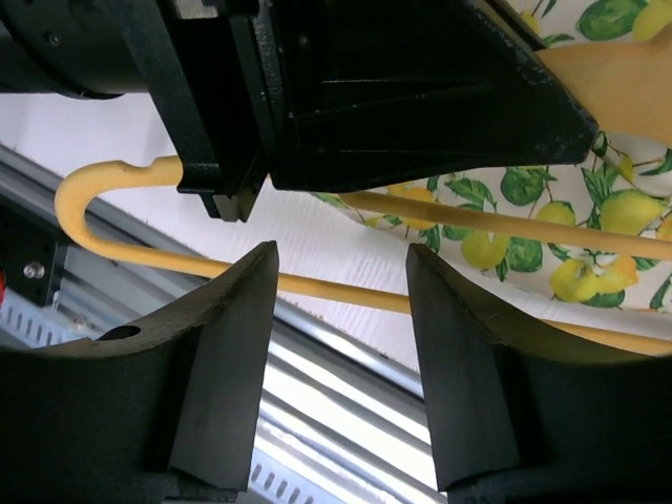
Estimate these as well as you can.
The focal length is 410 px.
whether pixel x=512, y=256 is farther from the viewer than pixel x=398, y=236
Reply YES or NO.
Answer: NO
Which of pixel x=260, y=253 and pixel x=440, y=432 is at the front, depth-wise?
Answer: pixel x=440, y=432
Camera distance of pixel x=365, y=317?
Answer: 0.266 meters
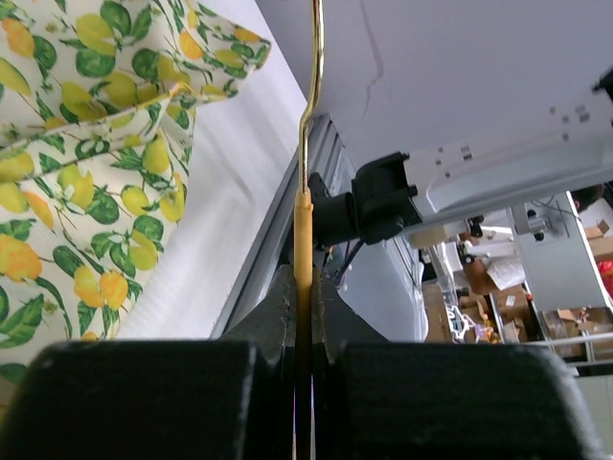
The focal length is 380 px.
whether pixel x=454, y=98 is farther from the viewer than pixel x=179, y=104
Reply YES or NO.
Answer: YES
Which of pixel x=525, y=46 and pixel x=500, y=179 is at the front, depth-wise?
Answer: pixel x=500, y=179
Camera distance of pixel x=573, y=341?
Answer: 3.727 meters
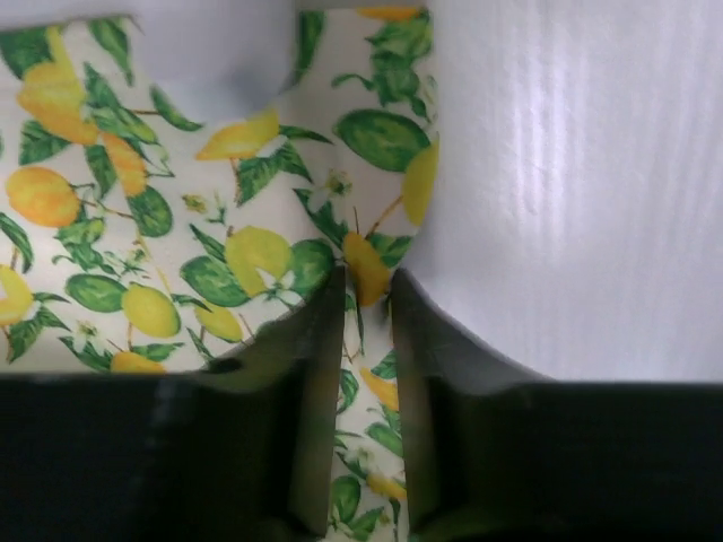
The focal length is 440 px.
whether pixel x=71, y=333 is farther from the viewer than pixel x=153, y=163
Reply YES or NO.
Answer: YES
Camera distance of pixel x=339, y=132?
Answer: 0.133 meters
